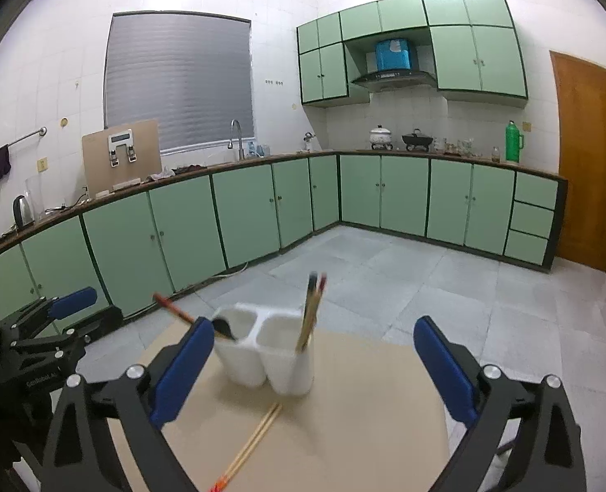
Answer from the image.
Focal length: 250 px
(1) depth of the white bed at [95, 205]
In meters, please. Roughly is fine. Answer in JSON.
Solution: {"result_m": null}
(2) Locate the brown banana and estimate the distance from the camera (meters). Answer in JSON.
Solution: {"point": null, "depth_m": null}
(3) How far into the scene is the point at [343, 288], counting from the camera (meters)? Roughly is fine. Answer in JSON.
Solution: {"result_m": 1.5}
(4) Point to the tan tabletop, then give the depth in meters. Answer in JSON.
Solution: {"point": [355, 414], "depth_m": 0.3}
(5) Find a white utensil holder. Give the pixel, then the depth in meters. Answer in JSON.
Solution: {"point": [268, 356], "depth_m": 0.3}
